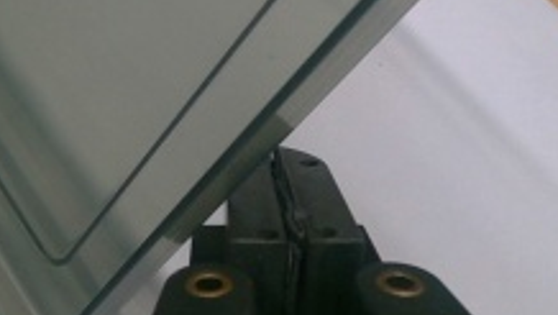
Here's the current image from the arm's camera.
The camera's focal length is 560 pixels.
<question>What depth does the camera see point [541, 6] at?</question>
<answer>Point [541, 6] sits about 21.5cm away.</answer>
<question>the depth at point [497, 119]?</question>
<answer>The depth is 18.9cm.</answer>
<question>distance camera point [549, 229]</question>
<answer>17.6cm from the camera.</answer>
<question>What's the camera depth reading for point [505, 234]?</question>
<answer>Around 17.2cm.</answer>
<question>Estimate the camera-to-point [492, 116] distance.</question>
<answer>Estimated at 18.9cm.</answer>
